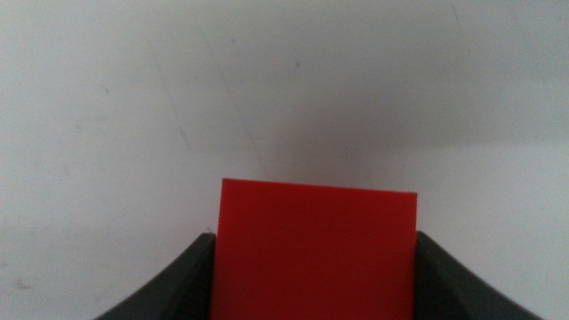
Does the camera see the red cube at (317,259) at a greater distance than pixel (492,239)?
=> no
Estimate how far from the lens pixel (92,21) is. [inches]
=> It's roughly 6.9 inches from the lens.
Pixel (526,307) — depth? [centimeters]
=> Its depth is about 17.0 centimeters.
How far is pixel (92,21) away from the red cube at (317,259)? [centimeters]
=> Around 14.4 centimeters.
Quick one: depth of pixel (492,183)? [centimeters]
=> Close to 17.4 centimeters.
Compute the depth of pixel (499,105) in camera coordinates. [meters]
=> Depth: 0.176 meters.
